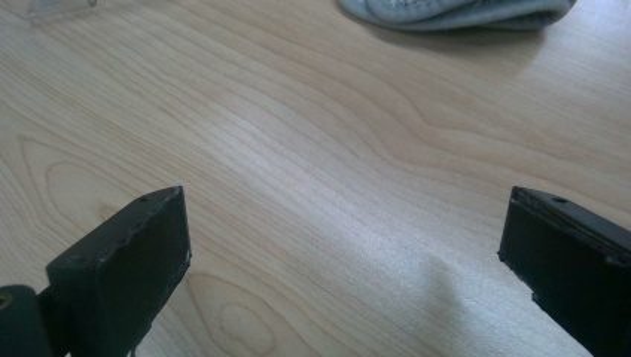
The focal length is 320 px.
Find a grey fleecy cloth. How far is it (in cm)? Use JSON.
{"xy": [408, 15], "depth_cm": 16.9}
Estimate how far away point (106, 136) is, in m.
0.168
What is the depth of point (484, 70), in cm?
16.7
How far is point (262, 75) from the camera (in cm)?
17.8
